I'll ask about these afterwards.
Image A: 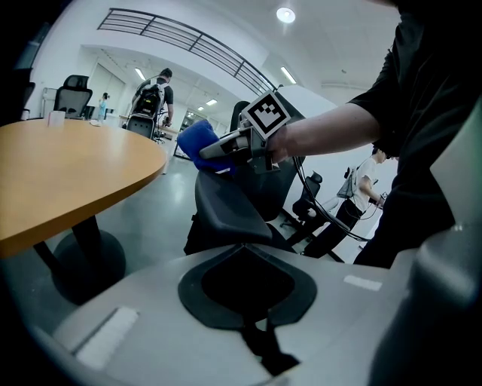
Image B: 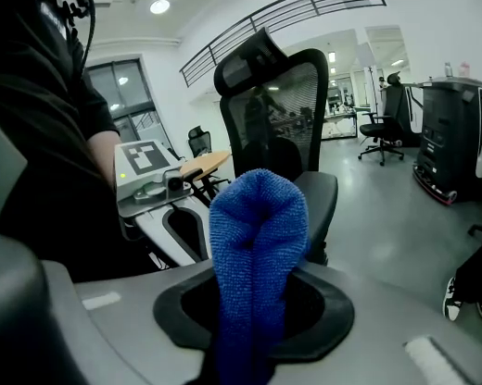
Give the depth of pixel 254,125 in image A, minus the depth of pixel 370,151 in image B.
-1360 mm.
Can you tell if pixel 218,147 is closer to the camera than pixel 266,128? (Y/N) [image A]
N.
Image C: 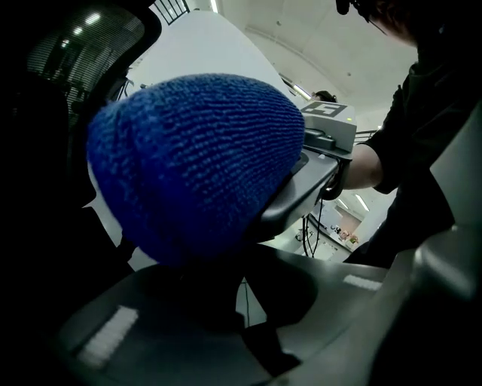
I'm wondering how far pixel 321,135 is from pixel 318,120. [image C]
Approximately 21 mm.
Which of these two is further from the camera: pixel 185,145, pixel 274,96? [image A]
Pixel 185,145.
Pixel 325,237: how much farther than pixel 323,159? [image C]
Approximately 920 mm.
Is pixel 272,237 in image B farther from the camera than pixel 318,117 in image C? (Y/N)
N.
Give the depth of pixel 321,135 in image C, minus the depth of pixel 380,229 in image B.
-662 mm.
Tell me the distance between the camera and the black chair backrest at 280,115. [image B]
Approximately 431 mm.
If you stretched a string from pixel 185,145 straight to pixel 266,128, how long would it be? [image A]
Approximately 164 mm.
